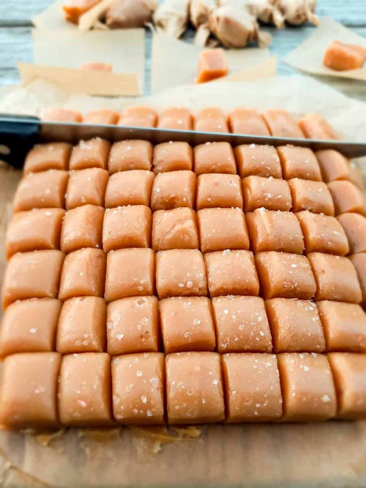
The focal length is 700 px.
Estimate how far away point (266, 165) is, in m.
0.372
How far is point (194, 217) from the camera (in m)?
0.355
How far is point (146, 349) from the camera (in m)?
0.322
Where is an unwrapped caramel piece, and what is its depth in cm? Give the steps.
Position in the image: (194, 388)
Endpoints: (191, 352), (197, 423)
Apparent span = √((197 - 191)² + (423 - 352)²) = 71 px
Actual span ≈ 3.2 cm
Distance from the camera = focal length · actual span / apparent span = 700 · 3.2 / 71 = 31.5 cm
